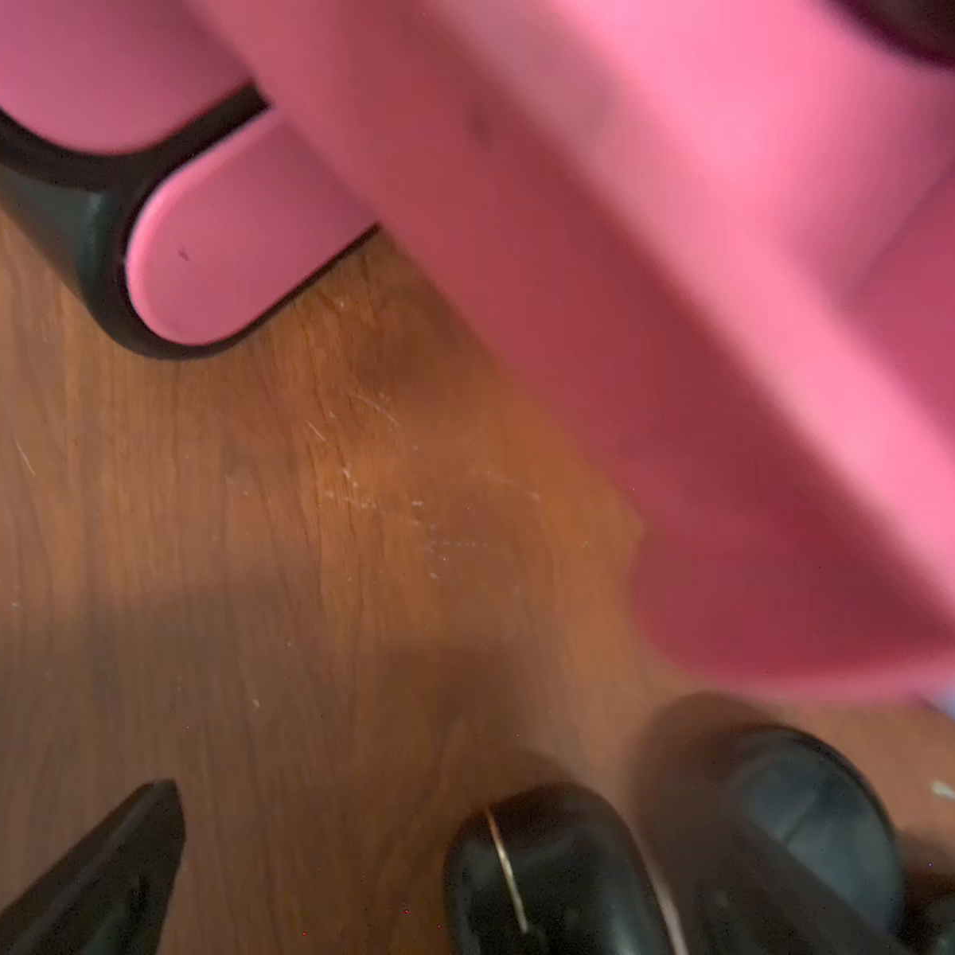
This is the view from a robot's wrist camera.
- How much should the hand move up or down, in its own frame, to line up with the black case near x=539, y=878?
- down by 1.4 in
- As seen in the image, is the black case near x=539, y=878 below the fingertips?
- yes
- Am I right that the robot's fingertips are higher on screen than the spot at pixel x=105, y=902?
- yes
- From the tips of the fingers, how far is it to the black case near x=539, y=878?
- approx 1.7 in
